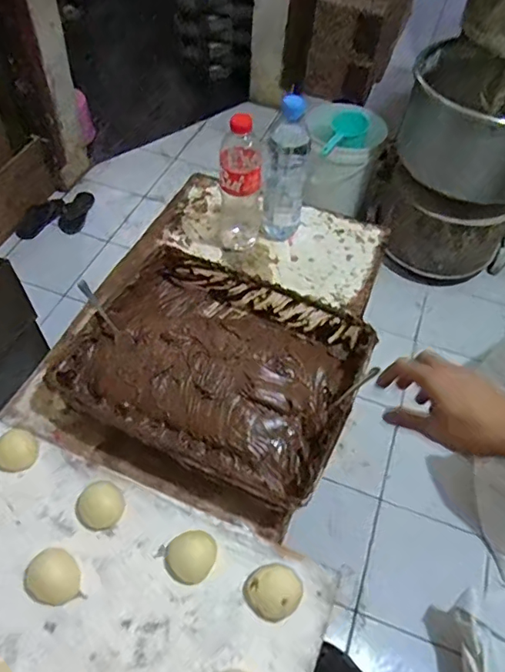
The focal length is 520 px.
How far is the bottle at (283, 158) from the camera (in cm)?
82.3
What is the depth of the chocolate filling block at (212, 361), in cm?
69.1
